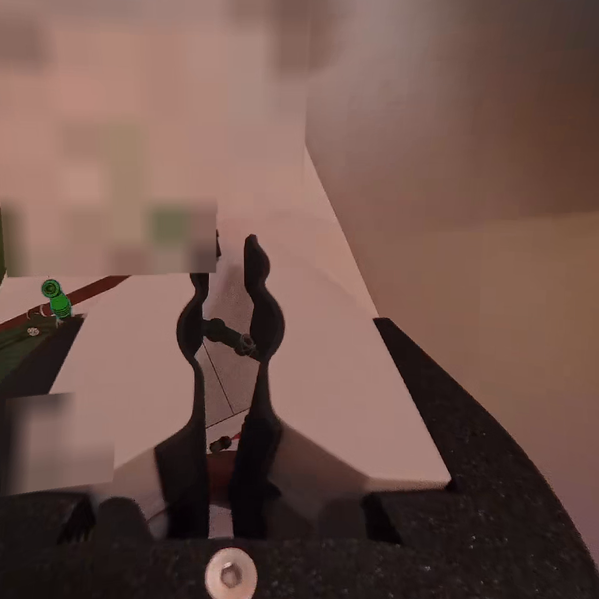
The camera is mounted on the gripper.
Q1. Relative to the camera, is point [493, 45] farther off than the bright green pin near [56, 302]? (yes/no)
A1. Yes.

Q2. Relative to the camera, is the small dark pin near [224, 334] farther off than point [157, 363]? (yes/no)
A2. Yes.

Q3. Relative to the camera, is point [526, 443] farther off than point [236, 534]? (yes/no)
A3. Yes.

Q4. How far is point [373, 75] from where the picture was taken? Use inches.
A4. Somewhere near 6.4 inches.

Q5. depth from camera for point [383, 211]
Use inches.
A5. Roughly 6.5 inches.

